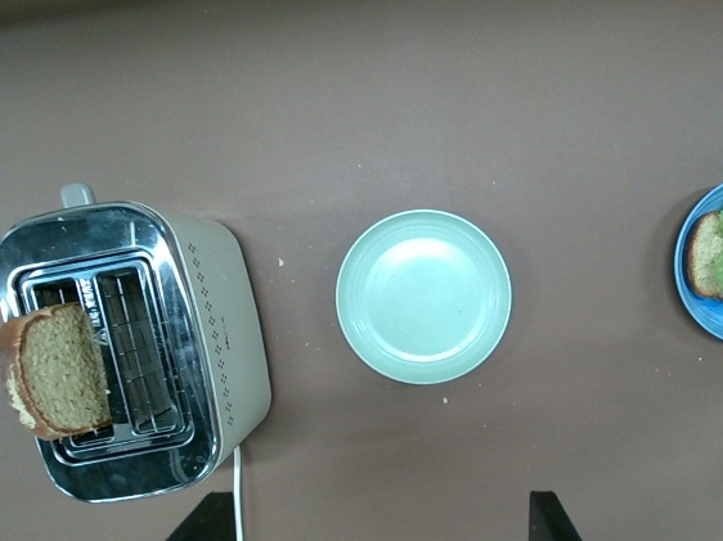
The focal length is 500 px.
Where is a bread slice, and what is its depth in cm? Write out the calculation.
Location: (53, 372)
Opposite edges: (40, 310), (66, 435)
Apparent size = √((66 - 40)² + (435 - 310)²) = 128 px
Physical size ≈ 10.1 cm
Distance from the camera = focal length · physical size / apparent size = 500 · 10.1 / 128 = 39.5 cm
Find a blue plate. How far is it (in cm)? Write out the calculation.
Location: (425, 288)
Opposite edges: (361, 358), (485, 235)
Apparent size = √((485 - 361)² + (358 - 235)²) = 175 px
Physical size ≈ 19.8 cm
Distance from the camera = focal length · physical size / apparent size = 500 · 19.8 / 175 = 56.6 cm
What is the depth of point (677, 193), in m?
0.577
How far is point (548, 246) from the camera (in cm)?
58.2
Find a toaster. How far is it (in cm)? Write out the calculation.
Location: (158, 279)
Opposite edges: (99, 204), (178, 488)
Apparent size = √((178 - 99)² + (488 - 204)²) = 295 px
Physical size ≈ 24.3 cm
Distance from the camera = focal length · physical size / apparent size = 500 · 24.3 / 295 = 41.2 cm
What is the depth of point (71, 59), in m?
0.555
